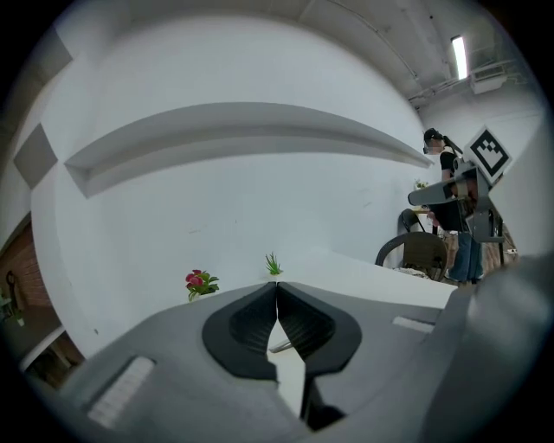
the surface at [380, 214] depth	92.7 centimetres.
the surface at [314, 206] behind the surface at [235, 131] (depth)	14.8 centimetres.
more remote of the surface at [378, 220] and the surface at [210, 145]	The surface at [378, 220].
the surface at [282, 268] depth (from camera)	61.7 centimetres.
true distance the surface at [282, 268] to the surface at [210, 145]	66.3 centimetres.
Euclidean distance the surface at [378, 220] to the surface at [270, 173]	95.0 centimetres.
